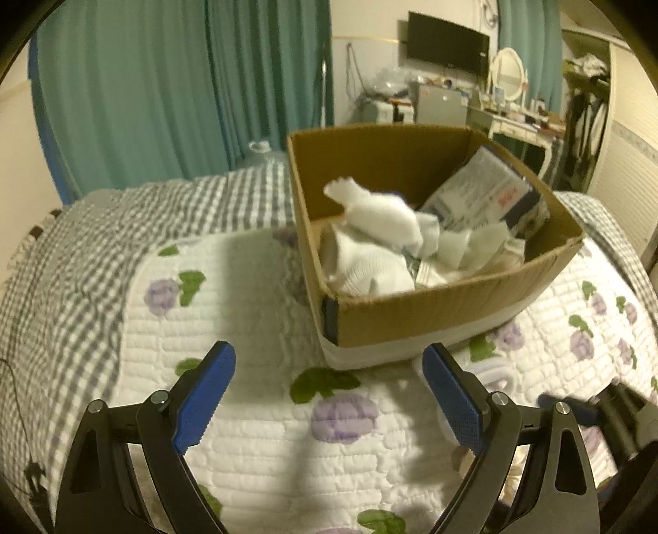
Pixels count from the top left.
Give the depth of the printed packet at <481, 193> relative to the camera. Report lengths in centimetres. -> Looks like 17.4 cm.
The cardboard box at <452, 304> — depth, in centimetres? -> I'd estimate 11.0 cm.
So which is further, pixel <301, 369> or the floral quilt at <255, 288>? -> Looks like the floral quilt at <255, 288>.
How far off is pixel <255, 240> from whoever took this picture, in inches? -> About 10.7 in.
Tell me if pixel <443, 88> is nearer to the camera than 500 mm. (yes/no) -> No
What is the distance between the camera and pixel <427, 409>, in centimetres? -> Close to 16.1 cm.
